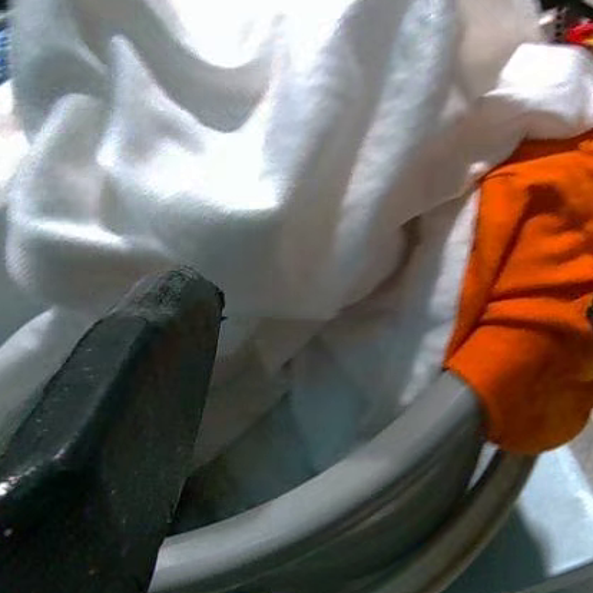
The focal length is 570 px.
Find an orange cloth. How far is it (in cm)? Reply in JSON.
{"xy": [550, 295], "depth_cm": 16.7}
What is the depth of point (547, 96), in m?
0.19
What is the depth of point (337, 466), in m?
0.15
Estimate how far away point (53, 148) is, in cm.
13.7
